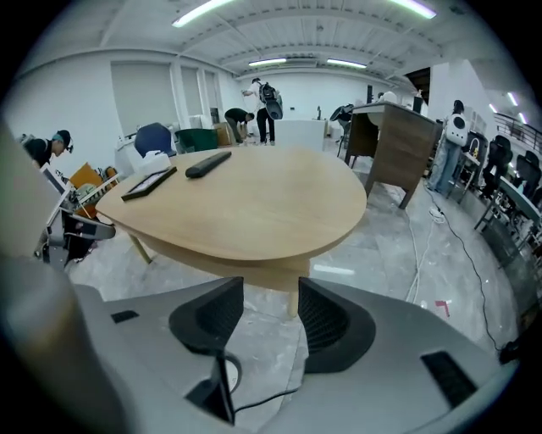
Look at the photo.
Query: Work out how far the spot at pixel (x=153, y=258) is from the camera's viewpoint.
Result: 59.8 centimeters.
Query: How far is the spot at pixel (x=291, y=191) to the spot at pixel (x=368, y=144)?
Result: 162.0 centimeters.
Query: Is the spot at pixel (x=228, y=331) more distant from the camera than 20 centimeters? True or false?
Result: False.
